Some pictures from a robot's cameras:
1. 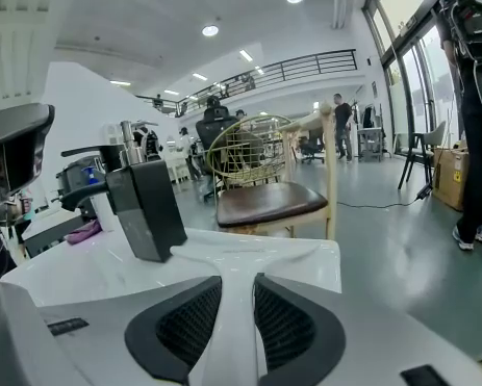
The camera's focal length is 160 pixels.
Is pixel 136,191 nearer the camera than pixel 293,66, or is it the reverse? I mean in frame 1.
pixel 136,191
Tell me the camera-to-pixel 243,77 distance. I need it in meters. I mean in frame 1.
5.46
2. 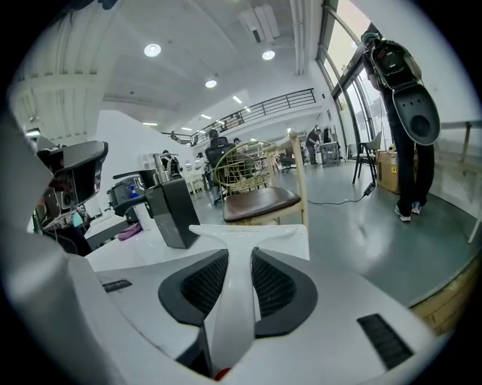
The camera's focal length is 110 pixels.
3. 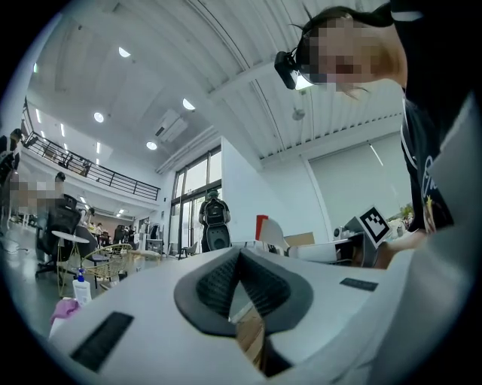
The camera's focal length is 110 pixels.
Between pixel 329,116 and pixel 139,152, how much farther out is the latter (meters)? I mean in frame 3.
3.20
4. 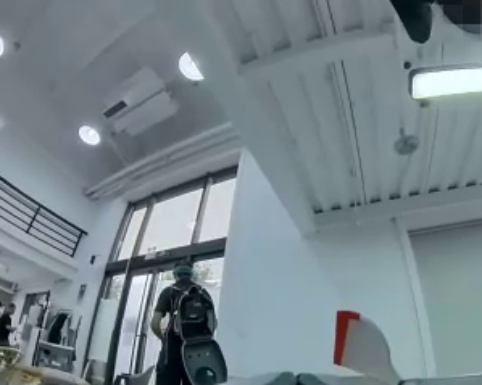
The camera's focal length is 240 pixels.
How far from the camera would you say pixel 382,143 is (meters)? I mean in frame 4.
1.98
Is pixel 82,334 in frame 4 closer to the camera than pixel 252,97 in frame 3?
No
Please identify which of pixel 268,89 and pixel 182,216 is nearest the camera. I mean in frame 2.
pixel 182,216
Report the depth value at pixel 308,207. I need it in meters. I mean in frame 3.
2.05
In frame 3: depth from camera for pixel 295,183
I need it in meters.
2.34
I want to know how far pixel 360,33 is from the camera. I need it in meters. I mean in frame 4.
1.32
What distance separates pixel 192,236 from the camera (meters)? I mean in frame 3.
3.84
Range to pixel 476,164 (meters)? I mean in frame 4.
1.85
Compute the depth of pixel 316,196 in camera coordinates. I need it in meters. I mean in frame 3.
2.03
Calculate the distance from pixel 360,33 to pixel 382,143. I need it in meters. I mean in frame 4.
1.03
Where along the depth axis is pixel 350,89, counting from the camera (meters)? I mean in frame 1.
4.24
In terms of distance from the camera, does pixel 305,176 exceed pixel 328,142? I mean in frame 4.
Yes
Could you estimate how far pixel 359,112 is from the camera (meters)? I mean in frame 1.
3.95
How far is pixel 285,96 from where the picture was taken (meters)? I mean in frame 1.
5.12
